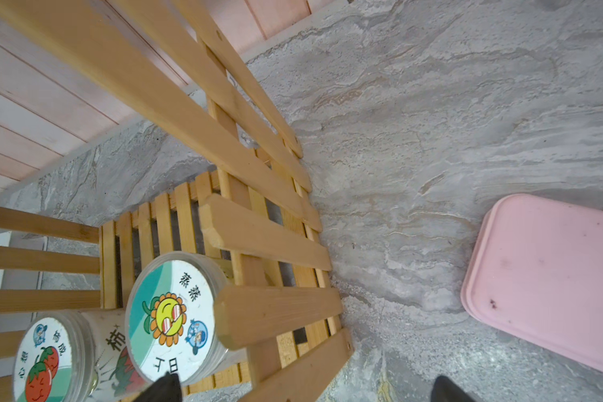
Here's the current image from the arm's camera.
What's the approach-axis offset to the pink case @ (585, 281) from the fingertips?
7.6 cm.

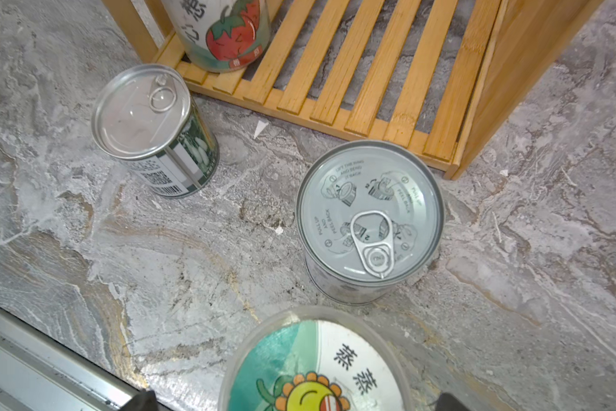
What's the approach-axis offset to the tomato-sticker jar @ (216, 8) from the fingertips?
20.0 cm.

